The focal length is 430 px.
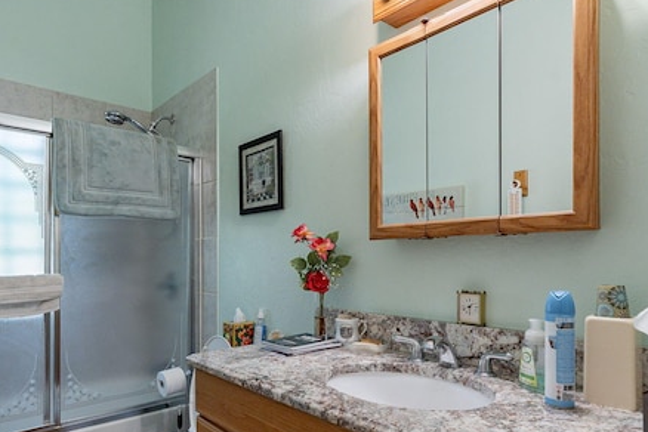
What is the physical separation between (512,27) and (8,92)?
8.23 ft

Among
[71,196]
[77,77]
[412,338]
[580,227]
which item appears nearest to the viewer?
[580,227]

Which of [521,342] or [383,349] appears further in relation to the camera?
[383,349]

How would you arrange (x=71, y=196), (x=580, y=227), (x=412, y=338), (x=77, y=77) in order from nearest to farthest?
(x=580, y=227)
(x=412, y=338)
(x=71, y=196)
(x=77, y=77)

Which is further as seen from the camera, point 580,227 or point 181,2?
point 181,2

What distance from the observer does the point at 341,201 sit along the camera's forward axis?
1.58 metres

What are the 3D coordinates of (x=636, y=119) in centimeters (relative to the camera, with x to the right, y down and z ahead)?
(65, -20, 95)

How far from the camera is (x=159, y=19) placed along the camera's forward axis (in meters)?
2.87

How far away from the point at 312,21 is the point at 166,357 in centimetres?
180

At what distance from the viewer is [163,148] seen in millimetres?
2253

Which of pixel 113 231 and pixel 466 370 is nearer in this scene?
pixel 466 370

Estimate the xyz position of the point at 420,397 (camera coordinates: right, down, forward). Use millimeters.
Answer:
(250, 472, 1095)

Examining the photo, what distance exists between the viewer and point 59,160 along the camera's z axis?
1.91 m

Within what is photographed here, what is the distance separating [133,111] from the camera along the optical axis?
2.84 meters

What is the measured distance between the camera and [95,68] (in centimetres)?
268

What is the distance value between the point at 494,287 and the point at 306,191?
0.83 metres

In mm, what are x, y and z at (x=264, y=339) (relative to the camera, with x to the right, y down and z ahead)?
(-257, 531, 1793)

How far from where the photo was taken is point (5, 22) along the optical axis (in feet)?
7.74

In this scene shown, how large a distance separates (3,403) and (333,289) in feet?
5.13

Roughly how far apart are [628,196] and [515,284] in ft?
1.01

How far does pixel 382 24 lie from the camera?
146 centimetres

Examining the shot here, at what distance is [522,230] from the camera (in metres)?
1.04

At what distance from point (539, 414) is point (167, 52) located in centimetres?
277
